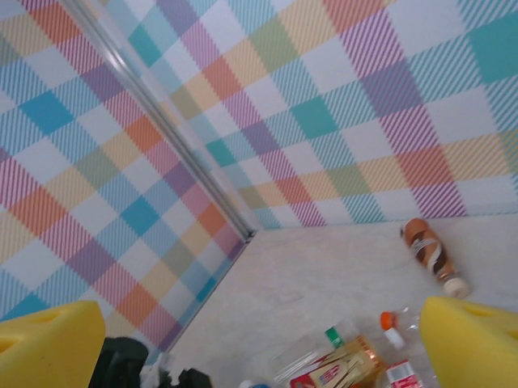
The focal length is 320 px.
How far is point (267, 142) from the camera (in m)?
0.823
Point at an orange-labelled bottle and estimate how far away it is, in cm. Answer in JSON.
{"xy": [419, 238], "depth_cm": 57.6}
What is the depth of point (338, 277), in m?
0.697
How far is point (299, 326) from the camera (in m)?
0.649
